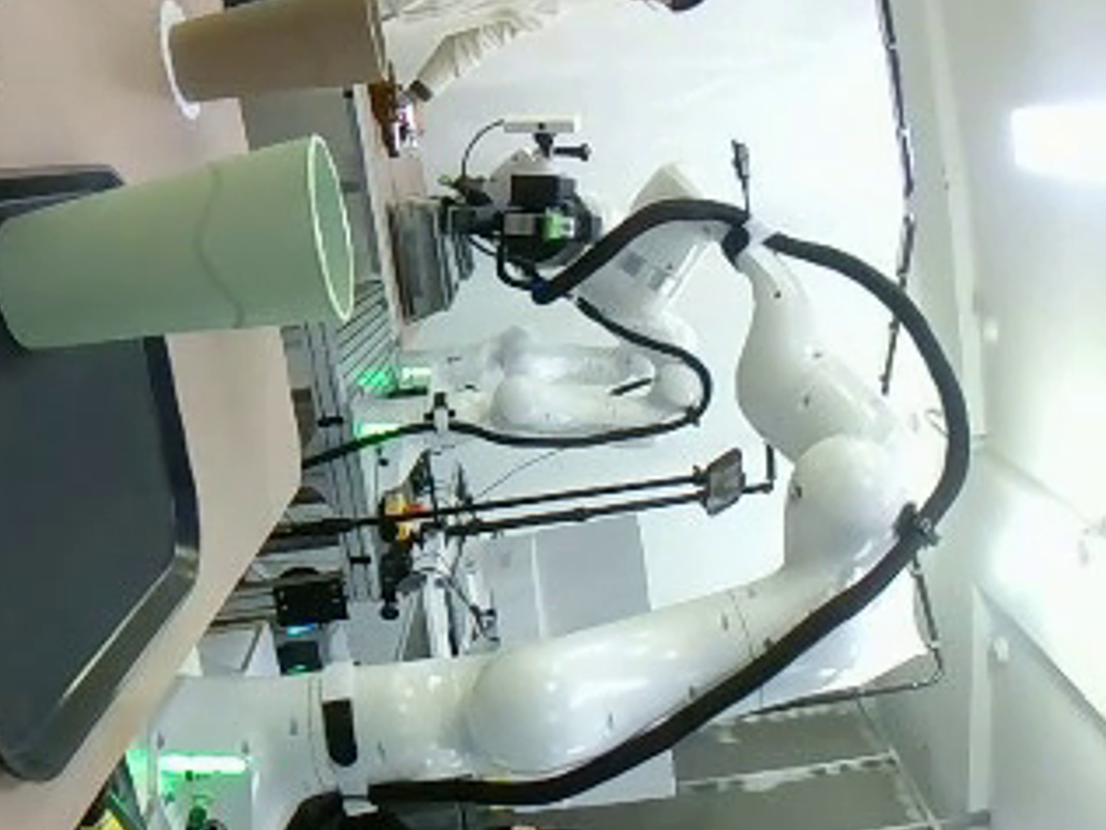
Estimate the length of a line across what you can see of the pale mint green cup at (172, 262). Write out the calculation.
Real size ≈ 6.8 cm
Edges: (165, 179), (179, 329)
Size in the image = √((179 − 165)² + (329 − 179)²) = 151 px
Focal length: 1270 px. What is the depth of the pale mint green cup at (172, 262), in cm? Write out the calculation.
Distance from the camera = focal length × real size / size in the image = 1270 × 6.8 / 151 = 57.2 cm
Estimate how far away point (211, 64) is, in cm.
89.4
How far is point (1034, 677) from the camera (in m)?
3.771
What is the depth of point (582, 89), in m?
3.146
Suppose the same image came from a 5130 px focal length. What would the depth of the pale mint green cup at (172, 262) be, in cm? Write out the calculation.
Distance from the camera = focal length × real size / size in the image = 5130 × 6.8 / 151 = 231.0 cm
